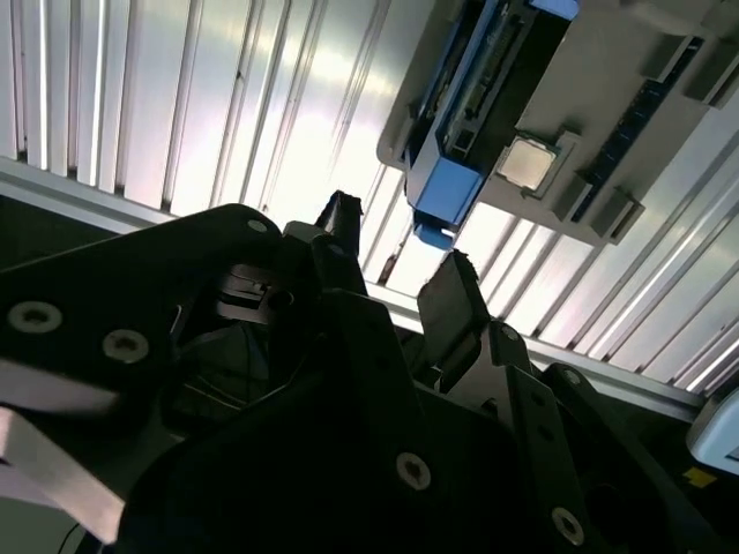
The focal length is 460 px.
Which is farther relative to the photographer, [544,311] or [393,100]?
[544,311]

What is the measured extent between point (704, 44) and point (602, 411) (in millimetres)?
314

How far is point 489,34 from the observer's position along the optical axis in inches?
7.64

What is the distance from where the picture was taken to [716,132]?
33.7cm

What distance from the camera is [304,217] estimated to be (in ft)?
1.29

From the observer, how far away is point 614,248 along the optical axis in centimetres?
39.2

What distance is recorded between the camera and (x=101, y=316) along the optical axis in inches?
2.68

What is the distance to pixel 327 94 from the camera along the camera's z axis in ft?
1.11

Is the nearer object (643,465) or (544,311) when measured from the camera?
(643,465)

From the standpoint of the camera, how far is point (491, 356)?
0.11 m

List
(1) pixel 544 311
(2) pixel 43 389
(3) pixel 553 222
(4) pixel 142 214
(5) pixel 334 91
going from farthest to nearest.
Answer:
1. (1) pixel 544 311
2. (4) pixel 142 214
3. (3) pixel 553 222
4. (5) pixel 334 91
5. (2) pixel 43 389

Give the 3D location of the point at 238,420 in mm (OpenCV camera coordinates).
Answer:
(-19, 22, 67)

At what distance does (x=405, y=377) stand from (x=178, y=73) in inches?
13.33

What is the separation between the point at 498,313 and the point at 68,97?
0.40 meters

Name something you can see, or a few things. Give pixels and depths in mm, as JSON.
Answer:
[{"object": "disk", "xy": [479, 97], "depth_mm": 188}]

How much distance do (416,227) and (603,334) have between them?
0.32 m

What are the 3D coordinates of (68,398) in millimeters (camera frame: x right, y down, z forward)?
(-39, 16, 60)

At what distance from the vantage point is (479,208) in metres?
0.38
